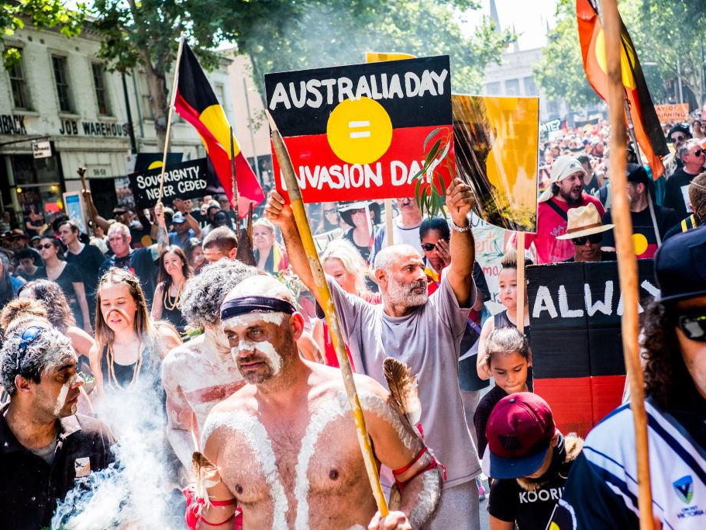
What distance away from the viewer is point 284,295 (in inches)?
120

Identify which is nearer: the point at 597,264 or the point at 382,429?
the point at 382,429

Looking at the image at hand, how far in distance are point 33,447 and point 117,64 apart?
1872 centimetres

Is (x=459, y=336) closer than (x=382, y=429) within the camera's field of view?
No

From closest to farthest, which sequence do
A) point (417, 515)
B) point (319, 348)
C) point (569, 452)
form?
1. point (417, 515)
2. point (569, 452)
3. point (319, 348)

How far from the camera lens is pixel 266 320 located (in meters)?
2.93

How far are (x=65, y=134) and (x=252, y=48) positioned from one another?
8.26 metres

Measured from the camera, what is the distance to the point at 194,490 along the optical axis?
117 inches

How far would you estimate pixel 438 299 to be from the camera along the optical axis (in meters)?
4.05

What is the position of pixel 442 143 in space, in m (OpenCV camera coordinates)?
(0.48, -0.64, 4.37)

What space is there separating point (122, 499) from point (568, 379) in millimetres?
2109

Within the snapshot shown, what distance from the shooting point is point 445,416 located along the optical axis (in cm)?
394

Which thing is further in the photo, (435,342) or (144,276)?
(144,276)

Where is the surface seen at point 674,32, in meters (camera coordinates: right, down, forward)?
(12.53, -9.03, 32.08)

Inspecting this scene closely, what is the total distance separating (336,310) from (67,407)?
1.35 metres

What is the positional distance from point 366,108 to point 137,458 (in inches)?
85.2

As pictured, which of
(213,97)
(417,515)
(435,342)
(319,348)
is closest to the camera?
(417,515)

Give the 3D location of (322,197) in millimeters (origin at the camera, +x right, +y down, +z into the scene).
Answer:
(-169, -368, 4504)

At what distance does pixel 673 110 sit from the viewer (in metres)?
25.8

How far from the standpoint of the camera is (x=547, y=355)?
3.99m

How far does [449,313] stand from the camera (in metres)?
4.00

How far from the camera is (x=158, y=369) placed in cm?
473

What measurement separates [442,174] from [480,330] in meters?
1.64
